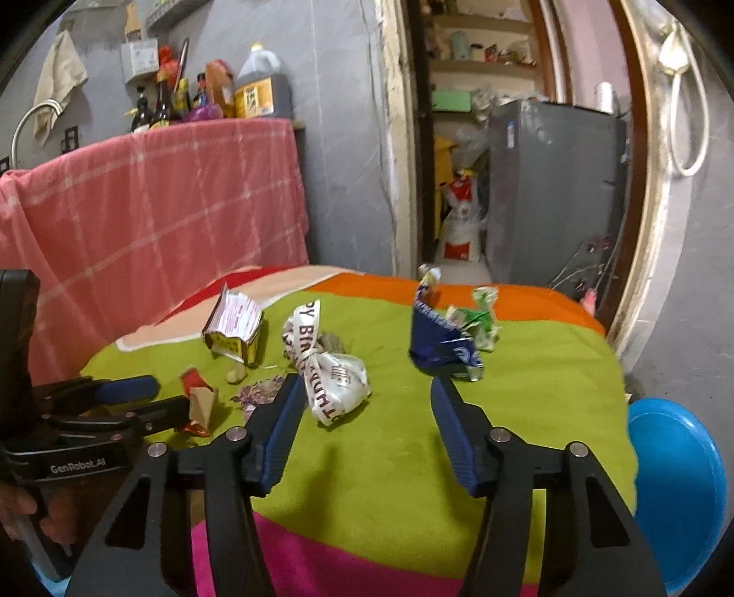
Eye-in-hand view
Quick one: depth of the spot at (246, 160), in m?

0.42 m

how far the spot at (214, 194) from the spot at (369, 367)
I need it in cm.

36 cm

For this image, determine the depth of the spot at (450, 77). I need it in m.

1.32 m

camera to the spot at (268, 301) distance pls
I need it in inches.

11 in

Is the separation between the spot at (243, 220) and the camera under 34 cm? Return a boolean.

False

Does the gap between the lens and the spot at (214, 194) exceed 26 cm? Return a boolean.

True

